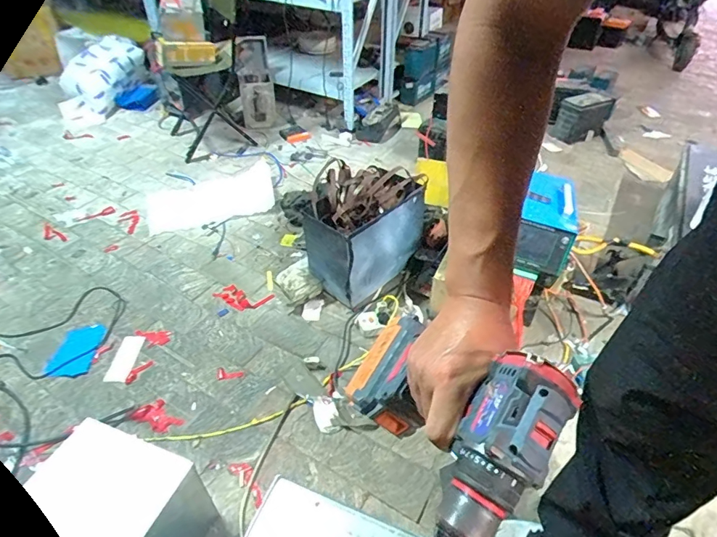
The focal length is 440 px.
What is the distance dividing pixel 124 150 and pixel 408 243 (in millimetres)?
1784

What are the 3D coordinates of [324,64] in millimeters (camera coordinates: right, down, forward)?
(-174, -1051, 2271)

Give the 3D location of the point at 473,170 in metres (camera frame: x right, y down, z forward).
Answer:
(0.097, -0.082, 0.372)

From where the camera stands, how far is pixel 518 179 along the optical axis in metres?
0.384

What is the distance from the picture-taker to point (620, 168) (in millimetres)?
2088

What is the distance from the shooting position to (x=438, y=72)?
8.638ft

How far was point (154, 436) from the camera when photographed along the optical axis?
3.514 feet

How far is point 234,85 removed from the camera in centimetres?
229.1

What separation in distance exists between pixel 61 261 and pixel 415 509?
148.5 cm

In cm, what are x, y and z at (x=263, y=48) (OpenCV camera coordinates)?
(-51.4, -119.1, 239.6)

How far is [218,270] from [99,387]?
0.513 metres

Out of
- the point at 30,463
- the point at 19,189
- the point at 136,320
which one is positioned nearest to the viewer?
the point at 30,463

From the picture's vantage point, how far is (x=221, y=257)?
158.3 centimetres

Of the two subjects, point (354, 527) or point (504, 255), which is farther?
point (504, 255)

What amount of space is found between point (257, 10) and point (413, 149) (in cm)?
114.3

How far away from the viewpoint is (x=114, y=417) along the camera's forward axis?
43.49 inches

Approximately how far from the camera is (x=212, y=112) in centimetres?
233.9

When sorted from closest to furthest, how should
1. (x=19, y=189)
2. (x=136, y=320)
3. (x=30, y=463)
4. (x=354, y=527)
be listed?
(x=354, y=527), (x=30, y=463), (x=136, y=320), (x=19, y=189)

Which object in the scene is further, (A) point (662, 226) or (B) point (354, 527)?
(A) point (662, 226)

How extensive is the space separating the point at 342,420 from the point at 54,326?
3.157 feet

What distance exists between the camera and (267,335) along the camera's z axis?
51.80 inches

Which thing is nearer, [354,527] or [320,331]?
[354,527]

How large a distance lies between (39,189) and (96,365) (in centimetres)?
130.2
